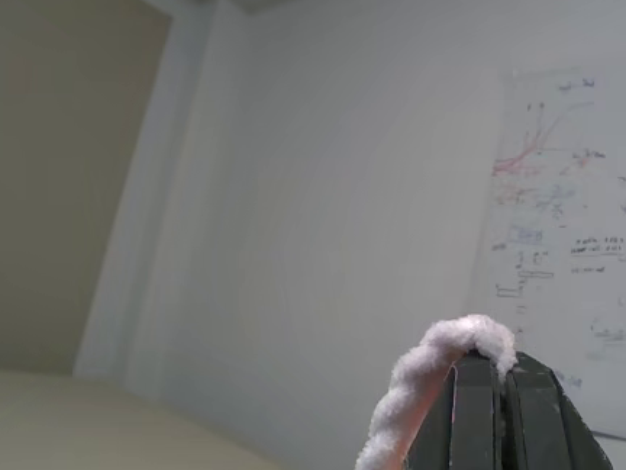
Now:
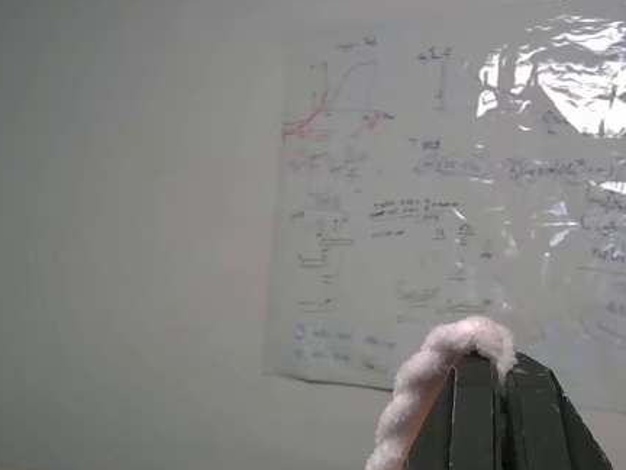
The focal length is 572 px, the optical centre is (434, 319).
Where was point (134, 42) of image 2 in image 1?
[373, 89]
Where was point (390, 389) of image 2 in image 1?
hidden
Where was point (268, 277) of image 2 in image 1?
[465, 303]
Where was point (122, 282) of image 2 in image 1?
[338, 295]
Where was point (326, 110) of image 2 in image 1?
[538, 148]
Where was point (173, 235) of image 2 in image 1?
[385, 258]
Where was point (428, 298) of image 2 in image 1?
[623, 338]
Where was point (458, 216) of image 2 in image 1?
out of view
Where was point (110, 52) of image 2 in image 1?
[354, 98]
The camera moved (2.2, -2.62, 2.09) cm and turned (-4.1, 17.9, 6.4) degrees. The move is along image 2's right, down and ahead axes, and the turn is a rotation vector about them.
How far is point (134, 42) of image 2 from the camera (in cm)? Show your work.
In image 1: (373, 89)
Lens distortion: small
Without the rotation = (373, 89) rotated by (4.1, -17.9, -6.4) degrees = (142, 34)
Parallax in x = 142 - 134 = 8 px, too small to triangulate
Depth: about 163.8 cm
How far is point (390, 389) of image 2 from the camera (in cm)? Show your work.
In image 1: hidden, so can't triangulate
Depth: about 136.4 cm
